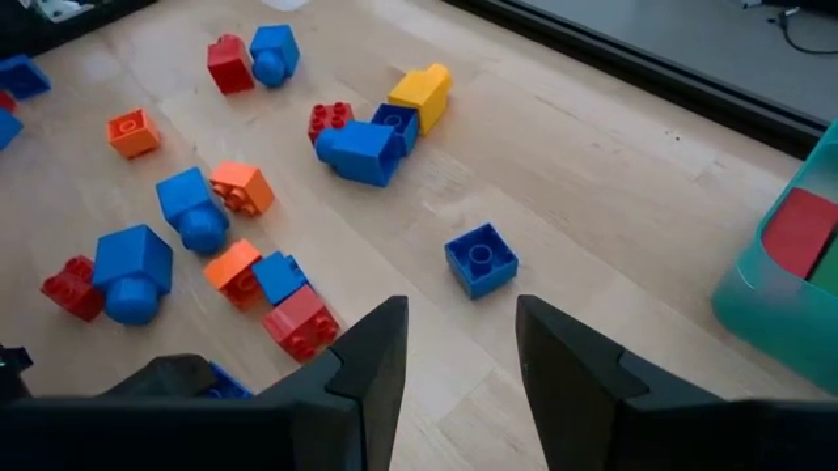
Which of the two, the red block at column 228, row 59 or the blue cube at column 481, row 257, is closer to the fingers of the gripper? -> blue cube
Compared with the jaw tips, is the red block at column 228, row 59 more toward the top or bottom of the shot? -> top
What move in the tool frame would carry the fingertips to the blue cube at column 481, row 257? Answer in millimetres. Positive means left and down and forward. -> (-25, 45, 138)
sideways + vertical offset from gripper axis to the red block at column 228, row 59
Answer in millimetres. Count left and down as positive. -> (186, -73)
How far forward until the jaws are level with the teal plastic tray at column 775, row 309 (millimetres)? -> 74
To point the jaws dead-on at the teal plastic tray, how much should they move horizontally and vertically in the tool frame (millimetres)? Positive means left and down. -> (-152, 43)
